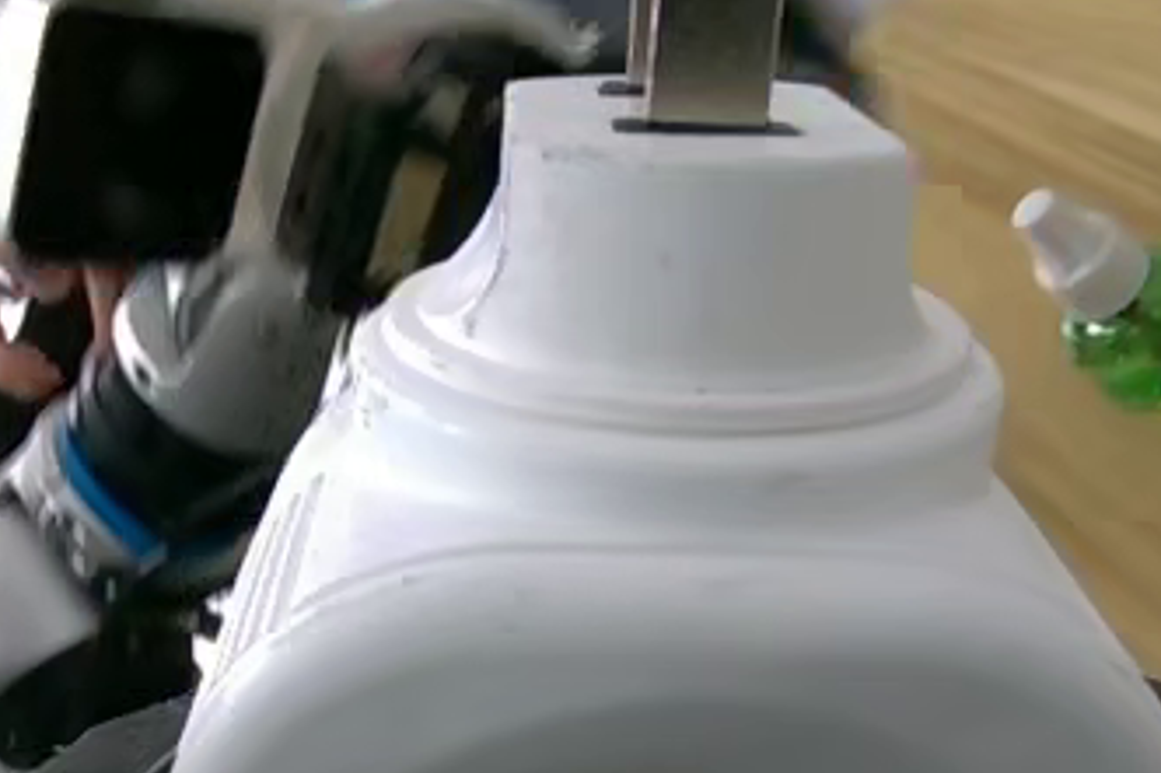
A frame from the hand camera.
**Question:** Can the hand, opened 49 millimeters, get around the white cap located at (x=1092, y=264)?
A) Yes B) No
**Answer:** A) Yes

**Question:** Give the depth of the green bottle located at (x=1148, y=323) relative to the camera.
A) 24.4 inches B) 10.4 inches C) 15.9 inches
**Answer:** C) 15.9 inches

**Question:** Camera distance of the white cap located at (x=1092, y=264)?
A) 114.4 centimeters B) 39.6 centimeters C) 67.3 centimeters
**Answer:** B) 39.6 centimeters

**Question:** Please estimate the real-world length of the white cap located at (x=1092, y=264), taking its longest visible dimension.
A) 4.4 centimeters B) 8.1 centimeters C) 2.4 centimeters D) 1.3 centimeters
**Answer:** A) 4.4 centimeters

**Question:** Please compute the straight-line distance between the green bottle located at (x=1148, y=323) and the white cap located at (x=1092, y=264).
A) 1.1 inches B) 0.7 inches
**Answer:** A) 1.1 inches

